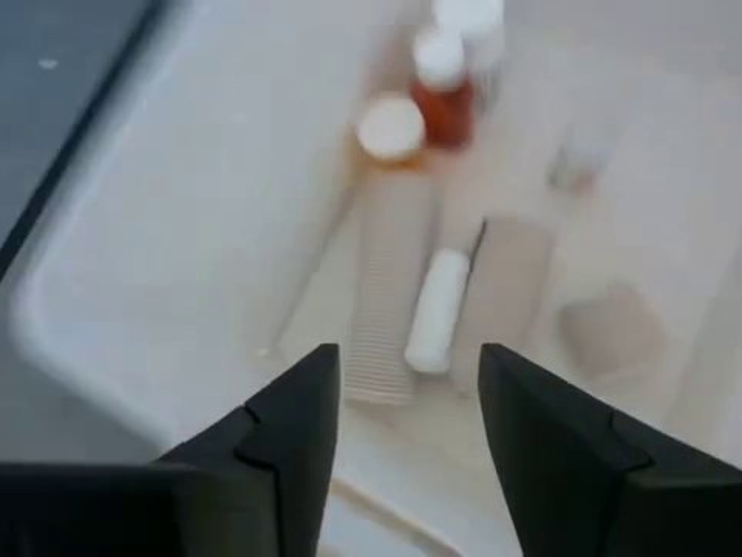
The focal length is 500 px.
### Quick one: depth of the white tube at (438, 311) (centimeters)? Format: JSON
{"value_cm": 32.9}

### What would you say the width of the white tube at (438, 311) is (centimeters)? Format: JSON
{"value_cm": 2.8}

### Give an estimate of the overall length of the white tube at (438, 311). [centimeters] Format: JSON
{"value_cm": 8.7}

